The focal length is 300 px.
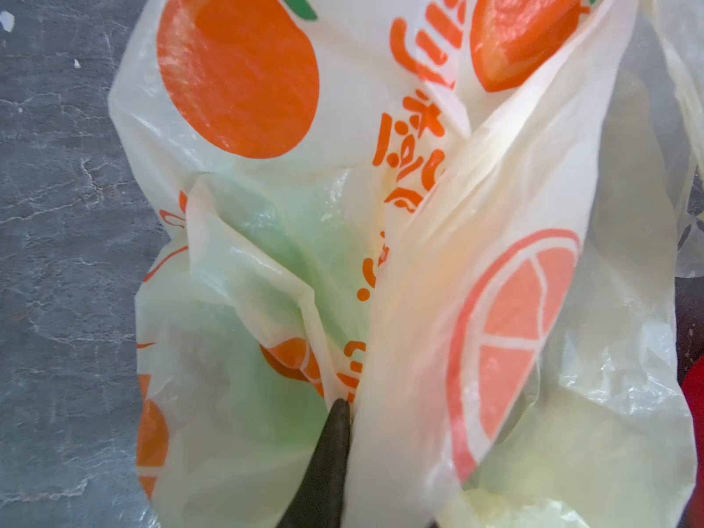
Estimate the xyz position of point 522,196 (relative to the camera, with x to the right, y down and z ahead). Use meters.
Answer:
(0.033, -0.012, 0.056)

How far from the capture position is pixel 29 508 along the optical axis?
122 mm

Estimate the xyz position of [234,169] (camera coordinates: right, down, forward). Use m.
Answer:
(-0.036, -0.028, 0.092)

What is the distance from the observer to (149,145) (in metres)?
0.087

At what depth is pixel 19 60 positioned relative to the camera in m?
0.142

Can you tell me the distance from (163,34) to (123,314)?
0.114 meters

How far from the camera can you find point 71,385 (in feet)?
0.426

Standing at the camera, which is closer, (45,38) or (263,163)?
(263,163)

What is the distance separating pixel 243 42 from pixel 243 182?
36 millimetres

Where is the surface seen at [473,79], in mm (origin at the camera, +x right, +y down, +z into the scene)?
(28, -40, 67)

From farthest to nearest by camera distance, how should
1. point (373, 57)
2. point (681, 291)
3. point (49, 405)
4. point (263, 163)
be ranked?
1. point (681, 291)
2. point (49, 405)
3. point (263, 163)
4. point (373, 57)

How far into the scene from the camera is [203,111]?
8.3cm

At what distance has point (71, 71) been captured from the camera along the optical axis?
14.7cm

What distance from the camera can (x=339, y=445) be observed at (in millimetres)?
71

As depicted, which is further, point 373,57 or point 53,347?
point 53,347

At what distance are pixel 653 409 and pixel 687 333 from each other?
0.481 feet

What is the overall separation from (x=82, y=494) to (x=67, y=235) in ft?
0.336

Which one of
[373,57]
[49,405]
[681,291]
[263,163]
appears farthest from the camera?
[681,291]

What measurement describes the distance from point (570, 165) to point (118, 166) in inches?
7.22

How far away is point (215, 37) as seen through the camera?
73 mm

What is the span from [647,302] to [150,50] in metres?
0.244

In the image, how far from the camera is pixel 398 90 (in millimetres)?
70

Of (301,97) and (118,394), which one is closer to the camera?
(301,97)
